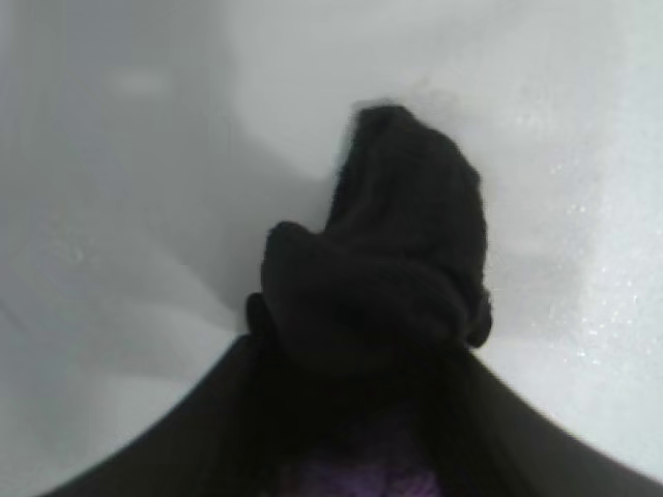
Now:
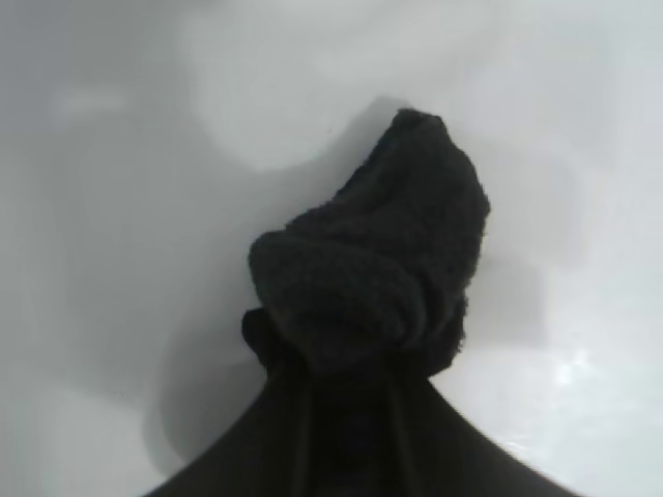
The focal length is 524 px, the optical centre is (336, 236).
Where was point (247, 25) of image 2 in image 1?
out of view
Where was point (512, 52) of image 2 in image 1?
out of view
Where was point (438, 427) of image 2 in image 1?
on the gripper
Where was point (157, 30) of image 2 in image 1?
out of view
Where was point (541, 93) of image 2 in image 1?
out of view
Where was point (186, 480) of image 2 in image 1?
on the gripper
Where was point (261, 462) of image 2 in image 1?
on the gripper
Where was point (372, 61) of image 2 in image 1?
out of view
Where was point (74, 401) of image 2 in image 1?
out of view
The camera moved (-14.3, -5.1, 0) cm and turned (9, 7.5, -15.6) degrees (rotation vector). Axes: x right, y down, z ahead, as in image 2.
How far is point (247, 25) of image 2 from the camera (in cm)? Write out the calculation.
Match in image 1: out of view, so can't triangulate
Depth ≈ 13.4 cm
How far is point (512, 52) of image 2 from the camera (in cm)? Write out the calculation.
Match in image 1: out of view, so can't triangulate
Depth ≈ 13.2 cm
